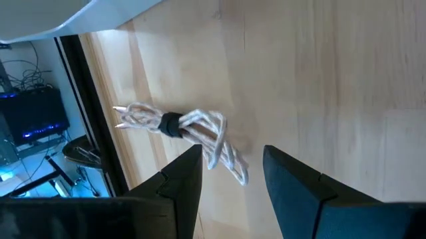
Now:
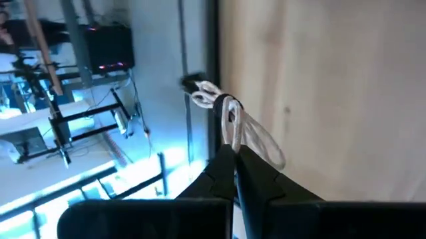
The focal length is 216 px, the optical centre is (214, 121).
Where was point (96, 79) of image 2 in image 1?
[23, 150]
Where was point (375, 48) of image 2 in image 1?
[229, 80]
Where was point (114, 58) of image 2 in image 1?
[41, 123]
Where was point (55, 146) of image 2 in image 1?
out of view
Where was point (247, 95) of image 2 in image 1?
[138, 150]
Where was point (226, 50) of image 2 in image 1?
[105, 104]
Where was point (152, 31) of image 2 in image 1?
hidden
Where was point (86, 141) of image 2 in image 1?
hidden
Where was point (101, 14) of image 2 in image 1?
[19, 79]
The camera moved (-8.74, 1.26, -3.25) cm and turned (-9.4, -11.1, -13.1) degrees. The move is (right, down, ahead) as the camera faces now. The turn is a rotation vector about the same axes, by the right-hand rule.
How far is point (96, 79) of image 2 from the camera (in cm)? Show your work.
Match in image 1: (23, 150)
Lens distortion: small
Without the rotation = (23, 150) rotated by (9.4, 11.1, 13.1) degrees = (89, 79)
Shift in x = 89 - 96 = -7 px, too small to triangulate
Depth by eye ≈ 256.5 cm
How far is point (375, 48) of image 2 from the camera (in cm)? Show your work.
Match in image 1: (229, 80)
Lens distortion: small
Without the rotation = (229, 80) rotated by (9.4, 11.1, 13.1) degrees = (288, 50)
Shift in x = 288 - 375 = -87 px
Pixels from centre = 288 - 214 = 74 px
Depth = (focal length * move right - pixels from centre * move ahead) / shift = (216 * (-8.74) - 74 * (-3.25)) / (-87) = (-1887.84 - (-240.5)) / (-87) = -1647.34 / (-87) = 18.9 cm
